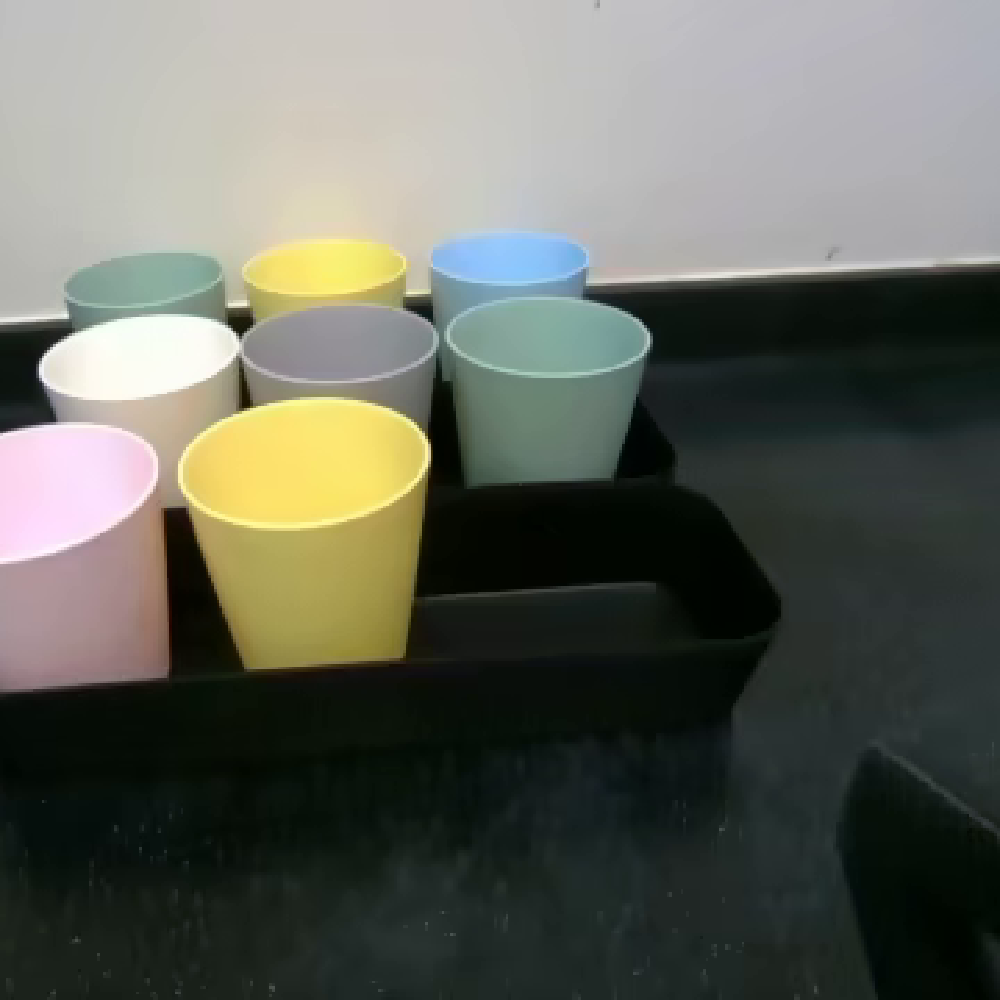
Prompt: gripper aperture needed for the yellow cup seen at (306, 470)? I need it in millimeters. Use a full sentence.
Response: A gripper closing on the yellow cup seen at (306, 470) needs an opening of about 64 mm.

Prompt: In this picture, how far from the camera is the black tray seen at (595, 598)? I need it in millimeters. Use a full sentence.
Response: The black tray seen at (595, 598) has a depth from the camera of 337 mm.

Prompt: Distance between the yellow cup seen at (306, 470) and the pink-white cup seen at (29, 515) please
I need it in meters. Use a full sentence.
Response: Between the yellow cup seen at (306, 470) and the pink-white cup seen at (29, 515), the distance is 0.090 m.

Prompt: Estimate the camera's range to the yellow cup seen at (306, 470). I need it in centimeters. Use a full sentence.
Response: The estimated depth of the yellow cup seen at (306, 470) from the camera is 30.0 cm.

